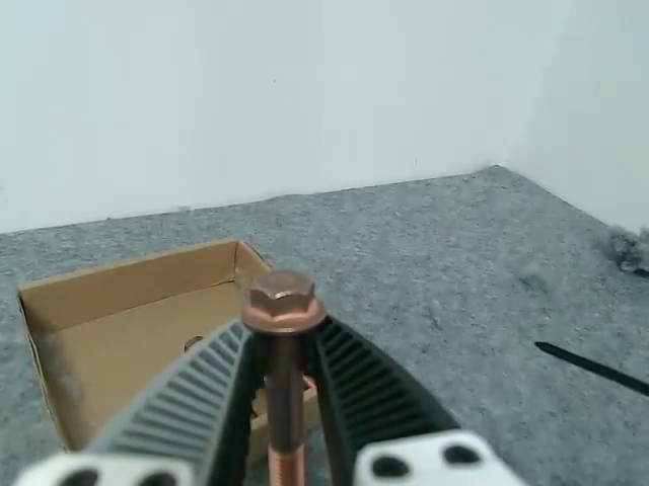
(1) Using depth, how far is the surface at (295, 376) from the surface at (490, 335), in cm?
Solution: 32.2
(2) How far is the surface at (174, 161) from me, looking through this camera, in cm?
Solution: 45.3
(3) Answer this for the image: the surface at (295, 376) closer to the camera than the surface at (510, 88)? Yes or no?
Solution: yes
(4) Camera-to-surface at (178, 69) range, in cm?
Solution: 40.5
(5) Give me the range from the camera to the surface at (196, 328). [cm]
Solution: 34.1
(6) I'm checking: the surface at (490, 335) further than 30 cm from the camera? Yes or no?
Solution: yes
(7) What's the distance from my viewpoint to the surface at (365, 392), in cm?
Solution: 9.3
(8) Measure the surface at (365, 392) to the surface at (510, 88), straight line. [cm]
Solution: 65.6
